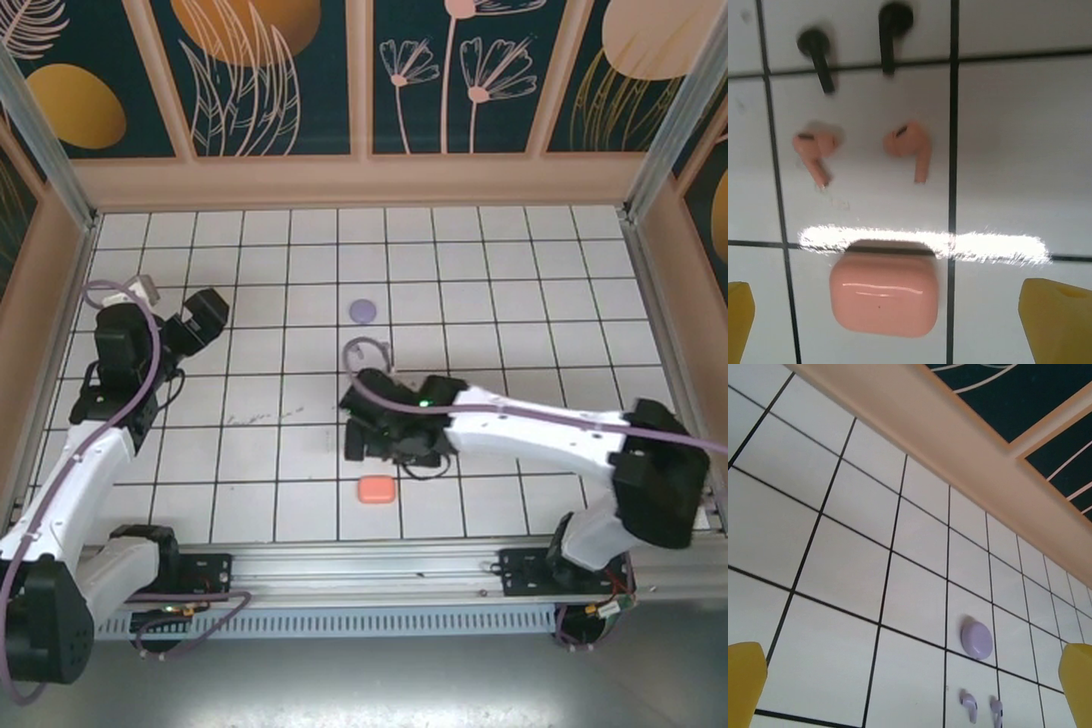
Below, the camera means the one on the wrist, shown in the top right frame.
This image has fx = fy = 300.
How far would my fingertips travel in a straight line to get to the salmon-orange charging case at pixel [883, 294]?
1) 14.1 centimetres 2) 3.2 centimetres 3) 6.8 centimetres
3) 6.8 centimetres
